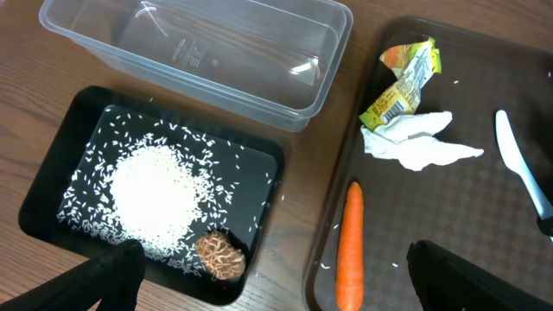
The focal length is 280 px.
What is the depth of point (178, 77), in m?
0.29
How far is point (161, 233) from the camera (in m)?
0.34
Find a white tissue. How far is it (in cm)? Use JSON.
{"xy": [400, 141], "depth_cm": 32.7}
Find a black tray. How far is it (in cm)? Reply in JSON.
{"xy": [218, 292], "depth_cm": 32.1}
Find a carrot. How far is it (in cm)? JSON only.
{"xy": [350, 286], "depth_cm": 29.9}
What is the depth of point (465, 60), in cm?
37.2
